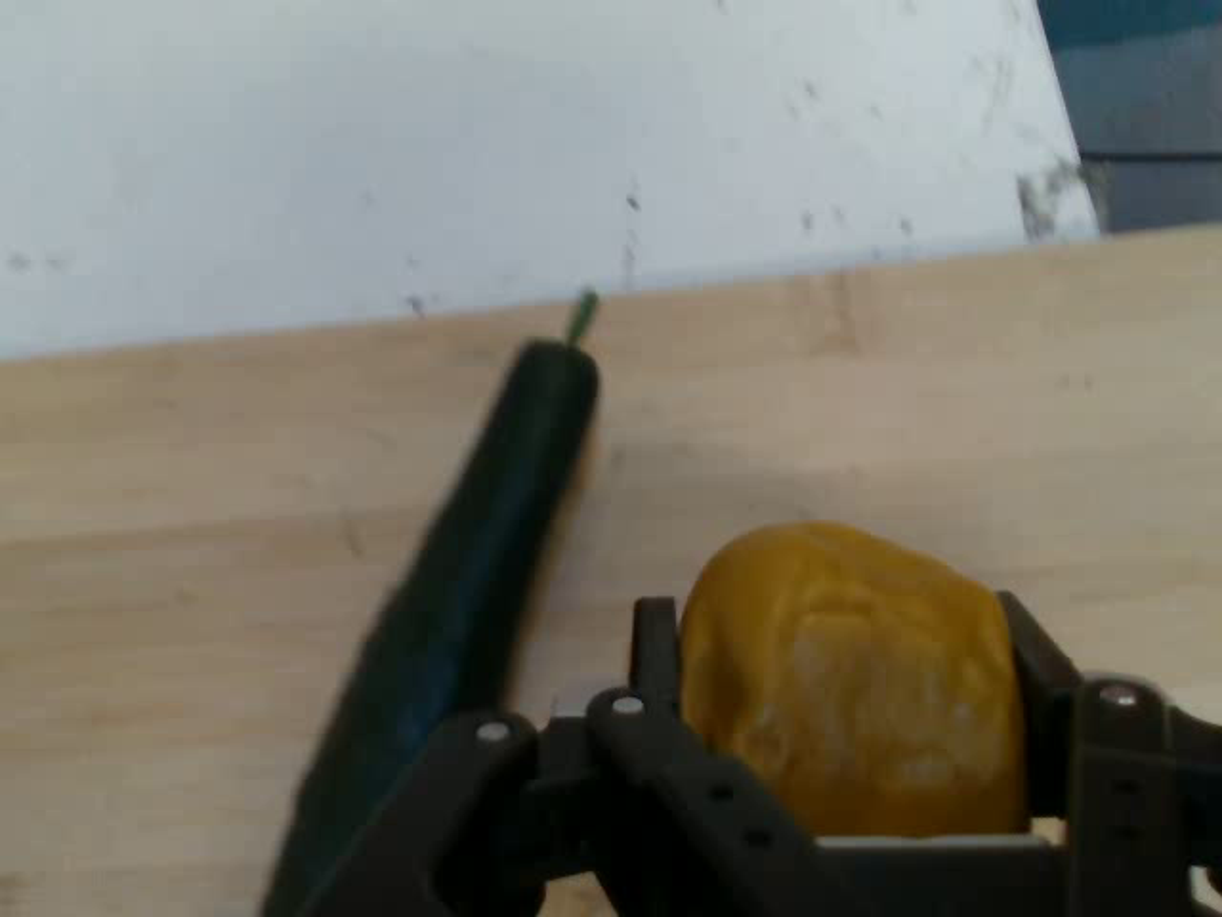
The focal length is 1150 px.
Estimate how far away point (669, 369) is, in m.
0.260
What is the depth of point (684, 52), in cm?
29.3
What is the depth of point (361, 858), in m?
0.108
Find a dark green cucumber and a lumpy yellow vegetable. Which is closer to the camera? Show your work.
Dark green cucumber: at (434, 658), depth ≈ 21.0 cm
Lumpy yellow vegetable: at (850, 667), depth ≈ 15.0 cm
Depths: 15.0 < 21.0
Closer: lumpy yellow vegetable
